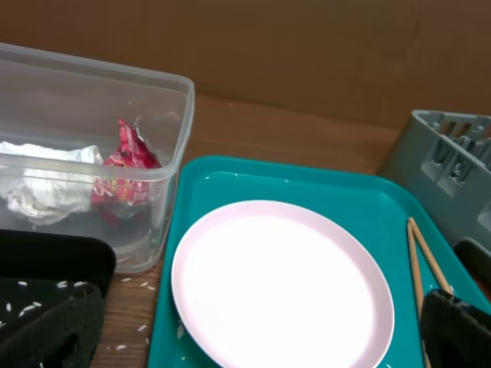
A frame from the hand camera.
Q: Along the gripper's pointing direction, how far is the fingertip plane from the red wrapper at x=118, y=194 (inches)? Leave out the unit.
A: 5.1
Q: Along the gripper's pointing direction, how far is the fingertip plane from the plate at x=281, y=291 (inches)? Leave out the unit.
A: 5.7
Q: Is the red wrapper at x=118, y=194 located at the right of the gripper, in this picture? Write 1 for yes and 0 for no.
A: 0
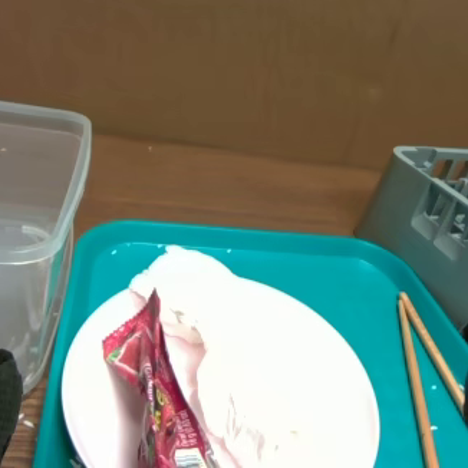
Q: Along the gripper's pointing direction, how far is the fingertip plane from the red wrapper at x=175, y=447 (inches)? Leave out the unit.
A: 3.2
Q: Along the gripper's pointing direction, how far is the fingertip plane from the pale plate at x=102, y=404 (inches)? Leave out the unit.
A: 4.5
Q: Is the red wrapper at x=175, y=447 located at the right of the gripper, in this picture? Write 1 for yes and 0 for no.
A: 0
